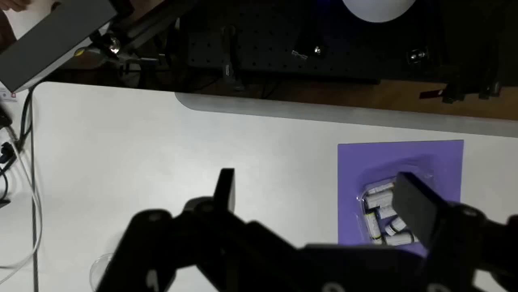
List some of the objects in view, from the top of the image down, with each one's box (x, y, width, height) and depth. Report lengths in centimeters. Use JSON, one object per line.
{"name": "purple square sheet", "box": [338, 140, 126, 116], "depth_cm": 63.4}
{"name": "clear plastic container", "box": [357, 156, 78, 92], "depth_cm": 63.7}
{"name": "white glue stick", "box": [364, 190, 29, 19], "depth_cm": 61.3}
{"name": "white glue stick", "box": [364, 212, 17, 28], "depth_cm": 63.2}
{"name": "white glue stick", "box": [384, 232, 31, 14], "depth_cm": 63.3}

